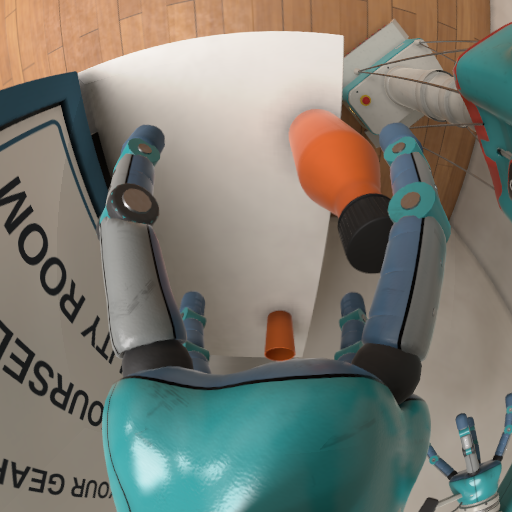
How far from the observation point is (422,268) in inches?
1.81

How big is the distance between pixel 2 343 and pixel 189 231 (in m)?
0.31

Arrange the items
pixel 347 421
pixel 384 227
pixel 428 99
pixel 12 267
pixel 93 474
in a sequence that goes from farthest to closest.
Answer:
1. pixel 428 99
2. pixel 93 474
3. pixel 12 267
4. pixel 384 227
5. pixel 347 421

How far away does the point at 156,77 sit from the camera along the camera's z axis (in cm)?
23.7

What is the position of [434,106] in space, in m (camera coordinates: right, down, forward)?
(0.511, -0.428, 0.510)

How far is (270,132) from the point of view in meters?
0.28

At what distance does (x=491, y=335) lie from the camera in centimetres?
74.1

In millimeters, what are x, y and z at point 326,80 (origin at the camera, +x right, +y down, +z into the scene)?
(81, -202, 236)

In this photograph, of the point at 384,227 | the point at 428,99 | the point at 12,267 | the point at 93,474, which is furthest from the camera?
the point at 428,99

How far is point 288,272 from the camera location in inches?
17.29

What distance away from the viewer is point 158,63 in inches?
8.86

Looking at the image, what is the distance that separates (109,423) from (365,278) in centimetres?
115.7

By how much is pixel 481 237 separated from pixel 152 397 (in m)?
1.68

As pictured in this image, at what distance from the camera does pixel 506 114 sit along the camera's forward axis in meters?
0.19

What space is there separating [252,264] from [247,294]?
0.08 metres

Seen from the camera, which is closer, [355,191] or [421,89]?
[355,191]

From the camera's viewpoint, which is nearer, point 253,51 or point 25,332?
point 25,332

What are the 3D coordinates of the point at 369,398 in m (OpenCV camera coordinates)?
(0.015, 0.019, 0.028)

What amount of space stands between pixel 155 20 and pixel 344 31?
871mm

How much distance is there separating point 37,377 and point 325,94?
45.1 centimetres

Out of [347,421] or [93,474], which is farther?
[93,474]

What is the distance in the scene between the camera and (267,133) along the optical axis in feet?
0.94

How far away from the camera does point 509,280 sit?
82.7 cm
